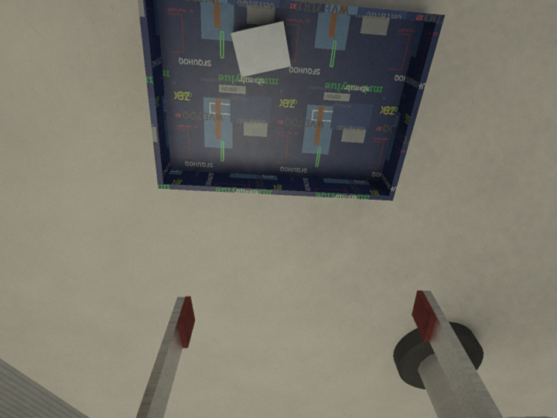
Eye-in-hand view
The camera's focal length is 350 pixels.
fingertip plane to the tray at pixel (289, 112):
0.13 meters
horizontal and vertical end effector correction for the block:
left by 0.02 meters; up by 0.10 meters
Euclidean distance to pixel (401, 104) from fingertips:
0.16 meters
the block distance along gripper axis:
0.11 meters
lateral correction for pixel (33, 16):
left by 0.16 meters
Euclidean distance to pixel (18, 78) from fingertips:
0.23 meters
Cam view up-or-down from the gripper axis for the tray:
up
